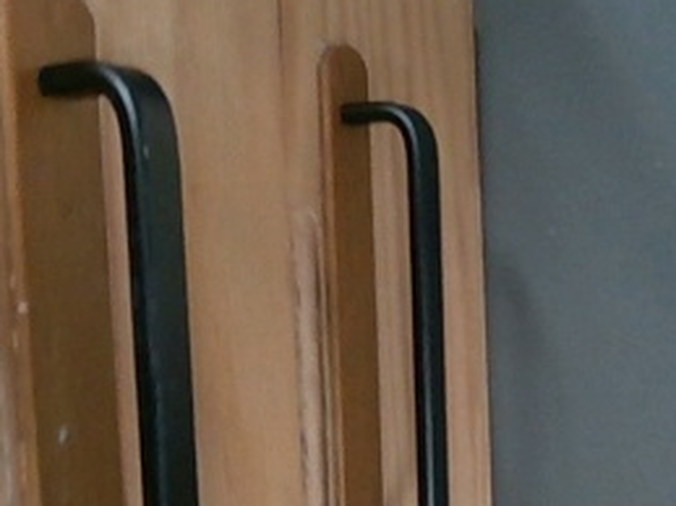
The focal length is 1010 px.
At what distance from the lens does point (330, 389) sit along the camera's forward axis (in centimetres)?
34.3

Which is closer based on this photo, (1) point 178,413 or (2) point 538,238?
(1) point 178,413

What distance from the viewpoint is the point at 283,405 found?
0.315 meters

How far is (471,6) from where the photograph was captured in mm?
463

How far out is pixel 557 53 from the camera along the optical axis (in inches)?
17.63

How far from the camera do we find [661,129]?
0.428m

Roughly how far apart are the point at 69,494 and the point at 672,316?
0.288 m

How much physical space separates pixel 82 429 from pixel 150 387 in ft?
0.066

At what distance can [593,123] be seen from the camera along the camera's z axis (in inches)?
17.39

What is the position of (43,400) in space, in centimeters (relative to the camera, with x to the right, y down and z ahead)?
(-6.6, 3.3, 22.1)

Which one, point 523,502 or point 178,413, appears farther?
point 523,502

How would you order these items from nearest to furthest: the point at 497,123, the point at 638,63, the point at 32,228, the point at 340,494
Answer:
the point at 32,228 → the point at 340,494 → the point at 638,63 → the point at 497,123

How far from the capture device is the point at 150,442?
225 millimetres

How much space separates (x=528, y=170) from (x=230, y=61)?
0.196 m

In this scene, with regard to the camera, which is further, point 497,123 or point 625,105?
point 497,123

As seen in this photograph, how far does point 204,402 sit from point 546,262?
22.0 centimetres

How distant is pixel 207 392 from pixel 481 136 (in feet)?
0.757

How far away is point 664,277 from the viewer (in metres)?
0.431

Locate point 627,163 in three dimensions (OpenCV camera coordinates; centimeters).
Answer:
(12.2, -3.8, 43.6)

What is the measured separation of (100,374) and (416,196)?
6.23 inches

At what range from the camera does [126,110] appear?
22.2cm

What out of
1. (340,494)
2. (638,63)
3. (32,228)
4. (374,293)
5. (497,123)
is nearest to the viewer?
(32,228)

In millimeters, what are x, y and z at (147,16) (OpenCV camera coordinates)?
(-51, -62, 268)
